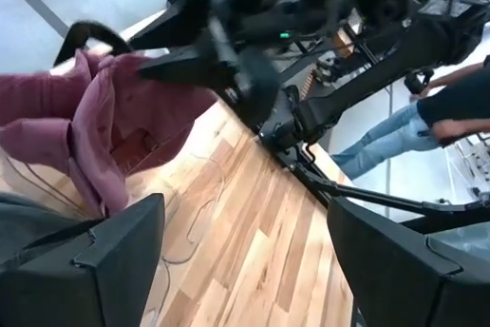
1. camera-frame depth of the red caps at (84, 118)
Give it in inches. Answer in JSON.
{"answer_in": 10.6}
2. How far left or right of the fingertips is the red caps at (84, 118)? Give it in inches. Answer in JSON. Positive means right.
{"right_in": -5.4}
